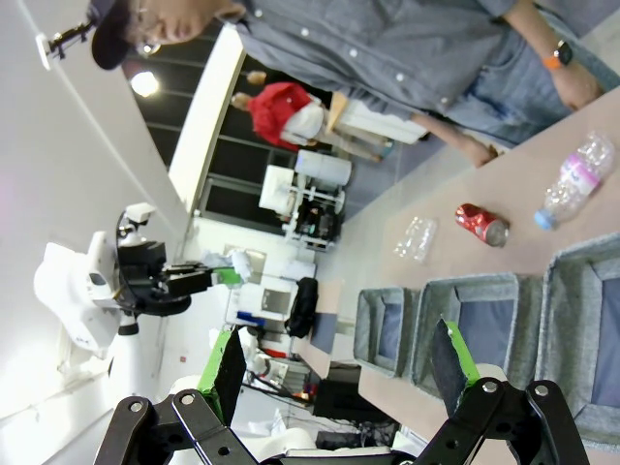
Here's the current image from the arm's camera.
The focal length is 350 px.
depth margin the surface at x=152, y=348 over the surface at x=459, y=162	246 centimeters.
line length the surface at x=43, y=104 to the surface at x=459, y=162	263 centimeters.
the surface at x=542, y=116 or the surface at x=43, y=104 farther away	The surface at x=43, y=104.
camera-nearest of the surface at x=533, y=14 and the surface at x=259, y=218	The surface at x=533, y=14.
the surface at x=239, y=81 z-depth	617 centimeters.
